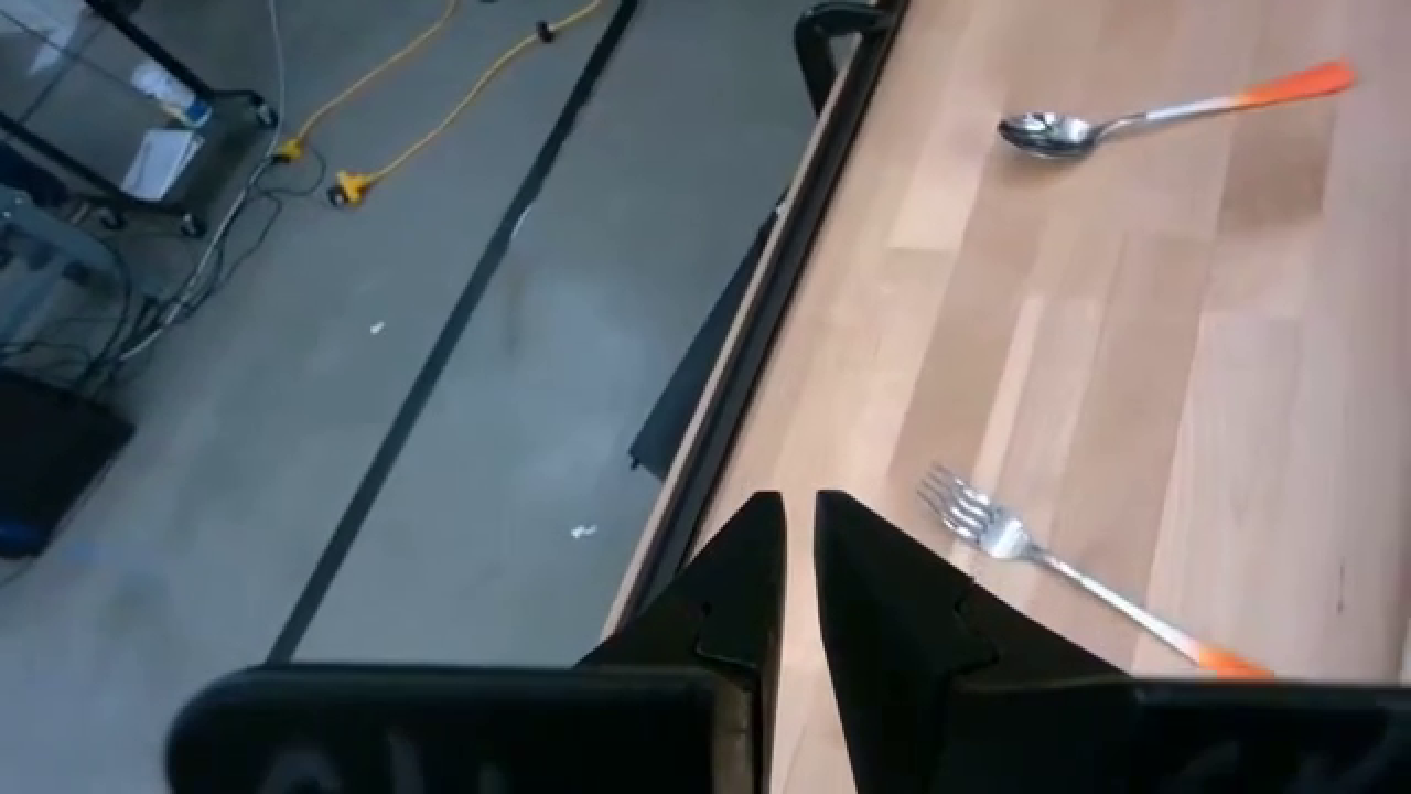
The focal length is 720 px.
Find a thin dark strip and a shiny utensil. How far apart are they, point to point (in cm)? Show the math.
Thin dark strip: at (349, 526), depth ~ 171.7 cm
Shiny utensil: at (1054, 135), depth ~ 46.8 cm
Offset across the image ~ 120.0 cm
Depth offset = 171.7 - 46.8 = 124.9 cm
Total distance = sqrt(offset across the image**2 + depth offset**2) = sqrt(120.0**2 + 124.9**2) = 173.2 cm
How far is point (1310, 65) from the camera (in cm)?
45.4
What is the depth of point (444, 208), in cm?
215.1
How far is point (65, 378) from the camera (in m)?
2.342
